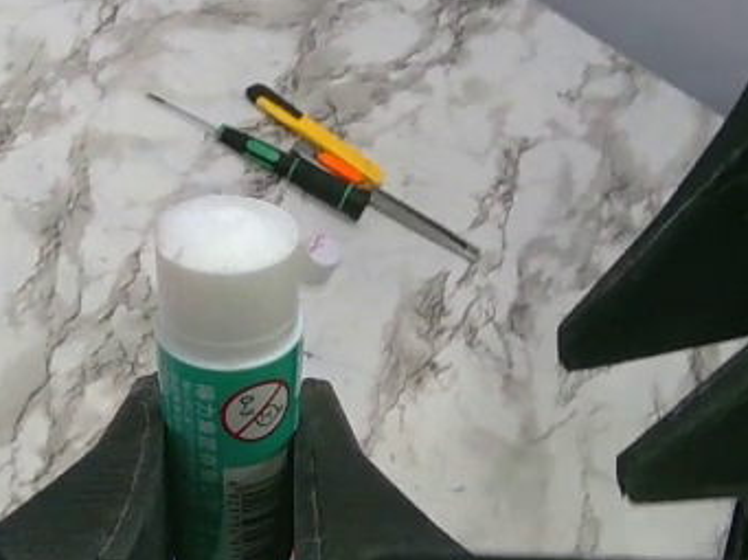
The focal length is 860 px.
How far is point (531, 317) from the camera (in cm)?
51.5
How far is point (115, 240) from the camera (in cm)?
46.2
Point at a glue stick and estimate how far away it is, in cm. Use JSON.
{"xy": [233, 260], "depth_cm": 9.9}
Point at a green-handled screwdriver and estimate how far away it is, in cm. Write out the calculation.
Pixel: (321, 183)
Edges: (147, 94), (365, 207)
Size in the image = sqrt((365 - 147)^2 + (207 - 94)^2) = 246 px
Physical size: about 14.9 cm
Depth = focal length * physical size / size in the image = 860 * 14.9 / 246 = 52.1 cm
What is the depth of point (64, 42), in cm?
52.6
